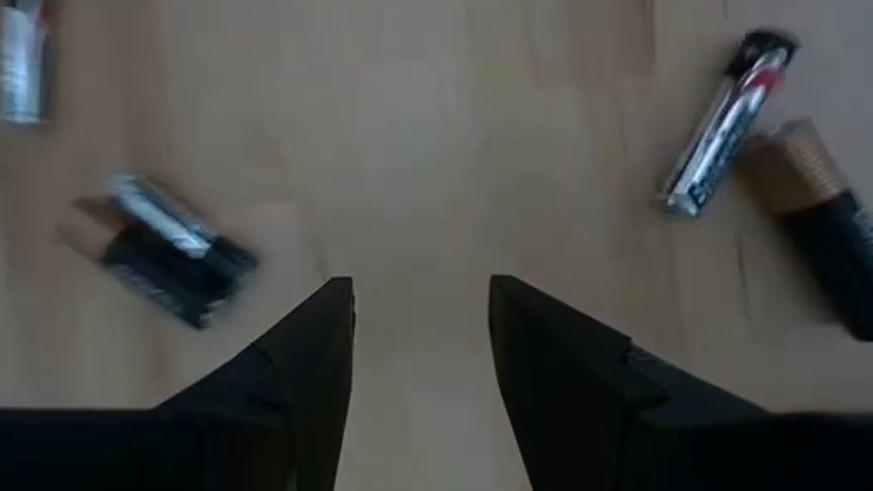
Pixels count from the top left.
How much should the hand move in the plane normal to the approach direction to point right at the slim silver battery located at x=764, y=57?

right 76 mm; up 45 mm

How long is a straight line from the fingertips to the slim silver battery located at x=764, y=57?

roughly 92 mm

